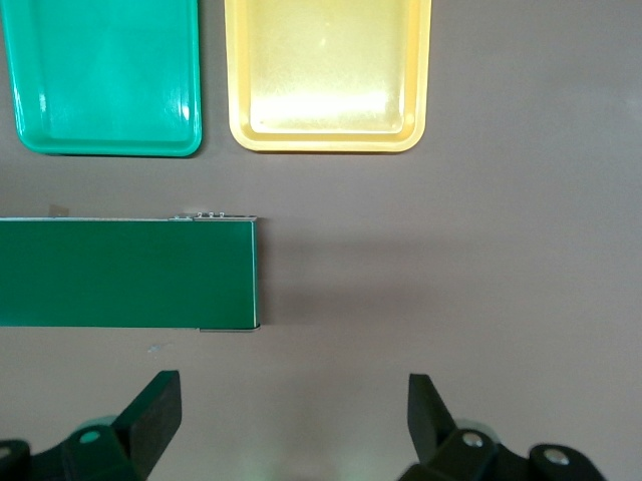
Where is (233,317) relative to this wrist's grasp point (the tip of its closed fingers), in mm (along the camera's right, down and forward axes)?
(-113, 43, 369)

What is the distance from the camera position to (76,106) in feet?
1.782

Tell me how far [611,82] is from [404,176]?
313mm

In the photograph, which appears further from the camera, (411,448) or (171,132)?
(411,448)

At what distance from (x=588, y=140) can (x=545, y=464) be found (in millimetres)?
598

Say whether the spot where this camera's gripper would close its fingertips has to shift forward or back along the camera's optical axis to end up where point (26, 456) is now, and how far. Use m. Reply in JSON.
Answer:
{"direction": "back", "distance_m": 0.060}

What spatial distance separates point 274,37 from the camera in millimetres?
525

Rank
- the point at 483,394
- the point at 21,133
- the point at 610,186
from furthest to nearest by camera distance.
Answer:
the point at 483,394 > the point at 610,186 > the point at 21,133

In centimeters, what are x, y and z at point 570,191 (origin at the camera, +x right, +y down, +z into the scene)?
(36.3, -7.4, 56.7)

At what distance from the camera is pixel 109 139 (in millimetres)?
551

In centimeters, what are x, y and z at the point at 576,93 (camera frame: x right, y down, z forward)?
(35.5, -20.9, 54.0)

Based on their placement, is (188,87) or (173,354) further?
(173,354)

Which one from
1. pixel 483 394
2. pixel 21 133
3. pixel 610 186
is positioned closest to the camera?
pixel 21 133

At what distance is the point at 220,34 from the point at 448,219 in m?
0.414

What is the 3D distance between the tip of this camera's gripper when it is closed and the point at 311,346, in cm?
46.2

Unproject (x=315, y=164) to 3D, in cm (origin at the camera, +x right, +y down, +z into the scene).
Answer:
(-1.2, -11.1, 55.9)

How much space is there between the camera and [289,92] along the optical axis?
21.28 inches

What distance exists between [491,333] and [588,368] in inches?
6.91

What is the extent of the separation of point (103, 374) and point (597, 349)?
79.6 cm

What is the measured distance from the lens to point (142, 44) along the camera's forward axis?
1.729 feet

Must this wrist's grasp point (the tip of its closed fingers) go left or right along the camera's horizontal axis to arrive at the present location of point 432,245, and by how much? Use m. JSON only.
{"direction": "right", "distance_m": 0.175}

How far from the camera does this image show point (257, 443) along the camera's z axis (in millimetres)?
649

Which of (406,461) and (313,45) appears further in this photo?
(406,461)

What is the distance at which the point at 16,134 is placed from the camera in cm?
55.0

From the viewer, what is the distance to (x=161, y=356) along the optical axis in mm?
617

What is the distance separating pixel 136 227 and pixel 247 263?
15.0cm

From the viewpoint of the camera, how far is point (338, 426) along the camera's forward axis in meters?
0.643
